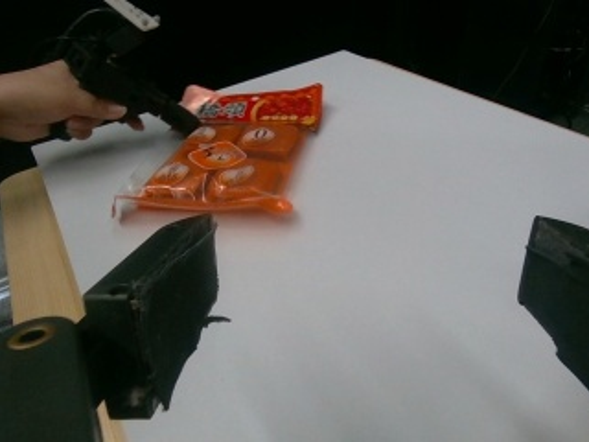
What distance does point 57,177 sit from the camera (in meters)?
0.467

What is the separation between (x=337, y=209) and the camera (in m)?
0.369

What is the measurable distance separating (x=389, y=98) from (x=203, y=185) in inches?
11.64

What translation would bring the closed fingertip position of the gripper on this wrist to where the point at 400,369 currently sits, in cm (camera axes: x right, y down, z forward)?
(4.7, 8.5, 13.0)

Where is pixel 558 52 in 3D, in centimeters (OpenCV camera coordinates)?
(103.7, -66.3, 147.8)

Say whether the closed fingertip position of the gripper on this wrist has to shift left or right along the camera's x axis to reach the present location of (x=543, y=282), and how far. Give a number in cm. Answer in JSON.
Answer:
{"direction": "right", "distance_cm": 3.6}

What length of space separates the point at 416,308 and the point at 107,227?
0.941ft

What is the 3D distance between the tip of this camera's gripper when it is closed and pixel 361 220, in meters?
0.245

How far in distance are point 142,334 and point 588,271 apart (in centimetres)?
8.0

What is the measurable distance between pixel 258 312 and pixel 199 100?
338mm

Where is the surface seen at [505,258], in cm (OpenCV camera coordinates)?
(16.3, 2.9, 29.6)

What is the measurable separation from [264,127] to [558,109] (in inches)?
65.43

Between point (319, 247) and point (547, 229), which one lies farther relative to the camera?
point (319, 247)

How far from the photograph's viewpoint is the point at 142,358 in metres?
0.068

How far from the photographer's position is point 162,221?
1.253 ft

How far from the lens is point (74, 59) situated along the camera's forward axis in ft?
1.316

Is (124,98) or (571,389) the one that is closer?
(571,389)

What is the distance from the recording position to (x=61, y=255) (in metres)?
0.372

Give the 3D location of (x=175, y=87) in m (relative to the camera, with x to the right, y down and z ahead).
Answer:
(-0.337, -0.383, 1.176)

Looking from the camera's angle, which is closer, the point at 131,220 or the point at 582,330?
the point at 582,330

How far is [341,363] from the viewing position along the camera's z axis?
0.820 feet

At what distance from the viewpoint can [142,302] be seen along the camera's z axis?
0.218ft

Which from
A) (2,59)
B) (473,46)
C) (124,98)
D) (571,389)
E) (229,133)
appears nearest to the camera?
(571,389)

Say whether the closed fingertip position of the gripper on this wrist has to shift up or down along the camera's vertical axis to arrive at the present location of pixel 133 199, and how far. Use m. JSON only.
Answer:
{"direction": "up", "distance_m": 0.026}

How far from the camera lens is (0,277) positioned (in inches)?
50.82

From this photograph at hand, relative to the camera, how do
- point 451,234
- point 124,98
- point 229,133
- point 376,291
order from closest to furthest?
point 376,291
point 451,234
point 124,98
point 229,133

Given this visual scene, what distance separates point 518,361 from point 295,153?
30.3 cm
